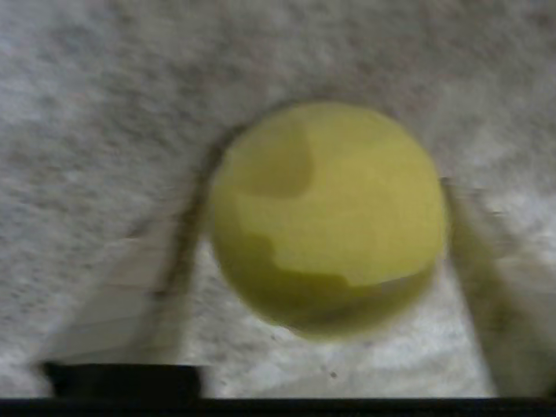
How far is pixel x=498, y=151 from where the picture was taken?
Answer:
13.0 cm
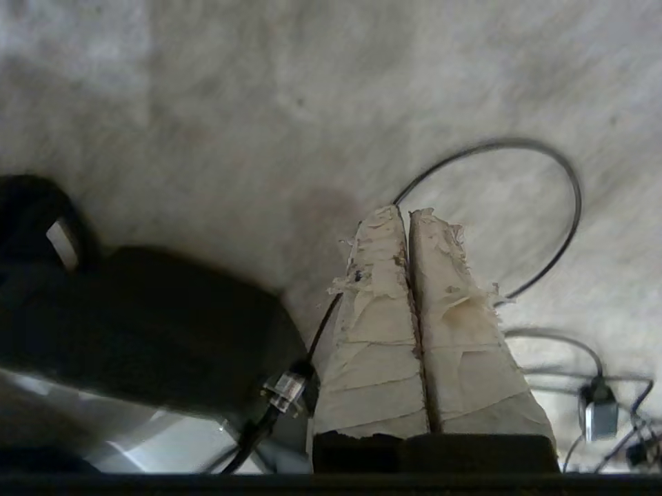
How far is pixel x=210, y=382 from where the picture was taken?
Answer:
32.4 cm
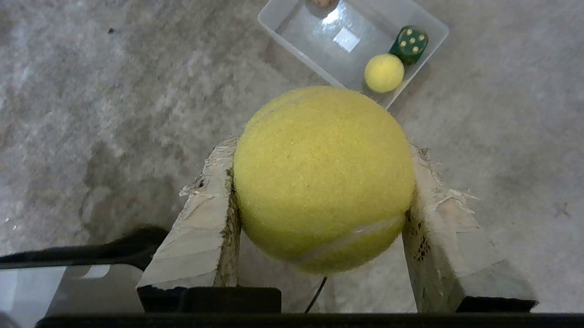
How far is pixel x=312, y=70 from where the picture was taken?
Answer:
56.1 cm
